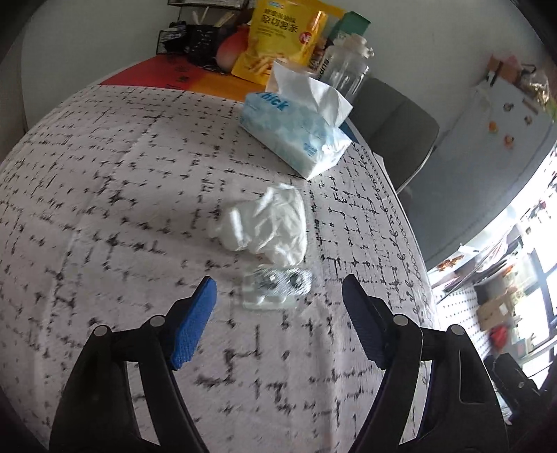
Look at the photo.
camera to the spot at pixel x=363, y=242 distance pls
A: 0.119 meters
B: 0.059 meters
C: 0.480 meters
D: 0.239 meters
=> D
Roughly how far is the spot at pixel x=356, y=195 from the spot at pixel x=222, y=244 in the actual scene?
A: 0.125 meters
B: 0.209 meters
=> B
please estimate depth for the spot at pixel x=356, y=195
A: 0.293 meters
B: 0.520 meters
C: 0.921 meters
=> A
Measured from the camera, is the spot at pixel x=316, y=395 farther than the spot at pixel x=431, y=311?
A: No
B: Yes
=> A
